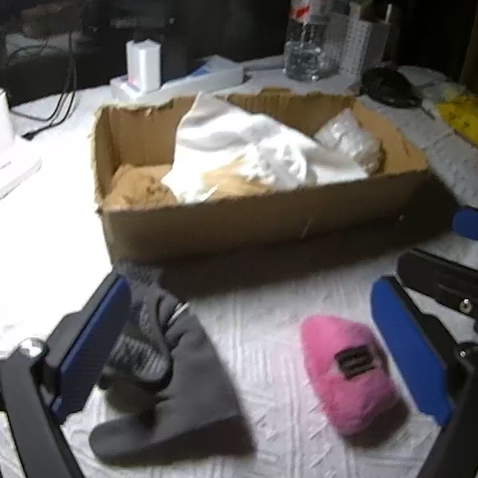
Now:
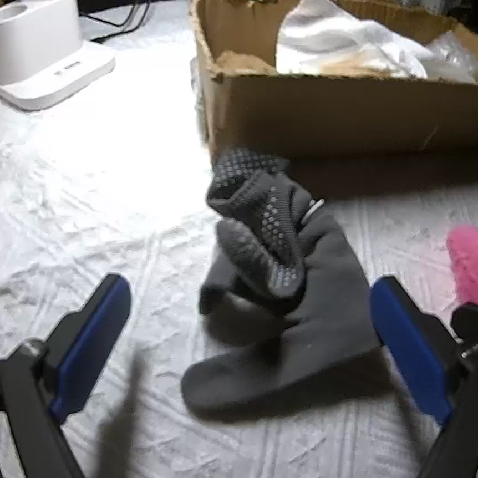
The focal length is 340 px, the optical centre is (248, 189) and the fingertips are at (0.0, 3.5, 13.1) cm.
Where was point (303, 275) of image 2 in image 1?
[169, 364]
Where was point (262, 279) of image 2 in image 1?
[129, 370]
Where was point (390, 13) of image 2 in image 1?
[282, 102]
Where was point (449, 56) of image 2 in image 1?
[341, 138]
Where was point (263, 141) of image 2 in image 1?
[149, 250]
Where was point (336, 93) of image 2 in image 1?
[203, 215]
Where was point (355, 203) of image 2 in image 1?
[230, 295]
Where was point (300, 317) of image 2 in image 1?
[167, 394]
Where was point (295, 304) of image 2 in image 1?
[164, 384]
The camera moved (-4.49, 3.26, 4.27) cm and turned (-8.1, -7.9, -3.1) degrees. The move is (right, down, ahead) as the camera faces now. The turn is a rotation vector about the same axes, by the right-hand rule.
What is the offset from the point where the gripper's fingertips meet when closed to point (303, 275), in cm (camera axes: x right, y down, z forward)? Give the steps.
In image 1: (169, 364)
Lens distortion: too large to triangulate
Depth by eye ≈ 12.9 cm
Right of the camera ≈ 2.2 cm
Down from the camera ≈ 3.4 cm
From the fingertips = (right, down, depth) - fingertips = (2.2, 3.4, 12.9) - (0.0, 3.5, 13.1) = (2.2, -0.1, -0.2) cm
Between the fingers? maybe
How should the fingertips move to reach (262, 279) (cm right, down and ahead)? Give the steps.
In image 1: (129, 370)
Lens distortion: too large to triangulate
Depth by eye ≈ 11.2 cm
Right of the camera = (x - centre x) · depth / focal length = (262 - 248) · 11.2 / 340 = 0.5 cm
Down from the camera = (y - centre y) · depth / focal length = (279 - 189) · 11.2 / 340 = 3.0 cm
From the fingertips = (right, down, depth) - fingertips = (0.5, 3.0, 11.2) - (0.0, 3.5, 13.1) = (0.5, -0.5, -1.9) cm
Between the fingers? yes
